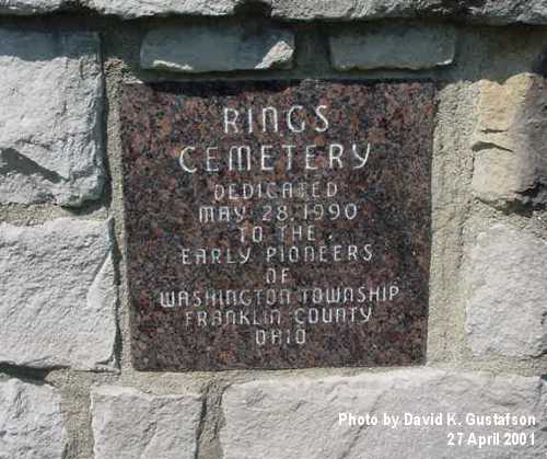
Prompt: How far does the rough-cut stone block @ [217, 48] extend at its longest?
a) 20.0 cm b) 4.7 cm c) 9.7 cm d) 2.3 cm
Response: a

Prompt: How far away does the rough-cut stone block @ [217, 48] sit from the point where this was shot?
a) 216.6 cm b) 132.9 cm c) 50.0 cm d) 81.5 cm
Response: b

